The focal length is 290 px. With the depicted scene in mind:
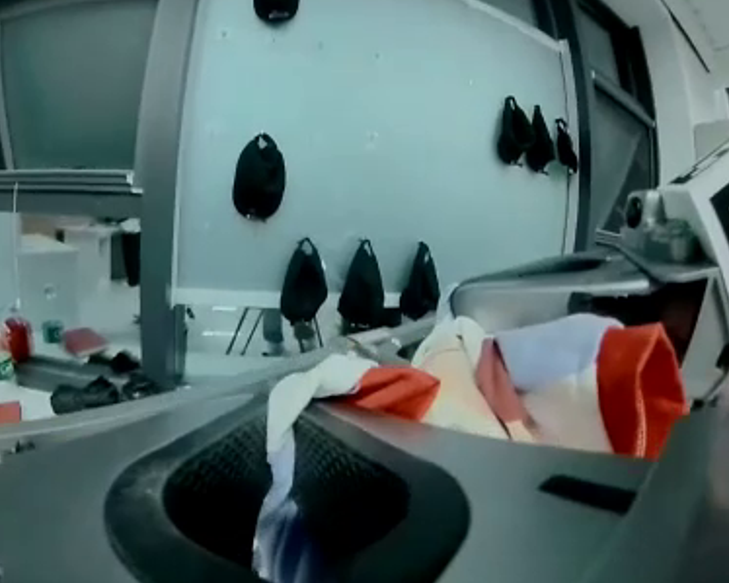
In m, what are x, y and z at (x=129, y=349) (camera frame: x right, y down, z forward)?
(-0.849, 0.254, 0.871)

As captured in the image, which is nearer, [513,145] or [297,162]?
[297,162]

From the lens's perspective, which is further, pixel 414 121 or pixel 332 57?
pixel 414 121

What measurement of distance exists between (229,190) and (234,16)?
1.903 ft

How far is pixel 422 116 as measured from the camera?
926 mm

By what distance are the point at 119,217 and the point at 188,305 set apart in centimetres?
39.5

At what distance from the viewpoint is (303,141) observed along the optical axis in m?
0.801

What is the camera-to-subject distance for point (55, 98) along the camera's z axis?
500 mm

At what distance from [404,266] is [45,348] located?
141.8cm

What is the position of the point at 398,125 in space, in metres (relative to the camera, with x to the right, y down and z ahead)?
(0.136, -0.536, 0.903)

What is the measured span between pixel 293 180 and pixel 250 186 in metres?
0.160

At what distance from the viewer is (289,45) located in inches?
27.81

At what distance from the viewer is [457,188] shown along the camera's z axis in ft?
3.419

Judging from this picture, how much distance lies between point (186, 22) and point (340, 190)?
67.8 centimetres

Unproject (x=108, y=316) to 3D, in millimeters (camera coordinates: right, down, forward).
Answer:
(-933, 131, 833)

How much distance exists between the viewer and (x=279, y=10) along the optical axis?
0.642 metres

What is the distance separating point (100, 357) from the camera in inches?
32.62

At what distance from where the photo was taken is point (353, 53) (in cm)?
78.7

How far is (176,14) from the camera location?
1.553ft

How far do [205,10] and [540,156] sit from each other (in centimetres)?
135.8

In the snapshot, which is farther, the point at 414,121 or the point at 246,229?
the point at 414,121
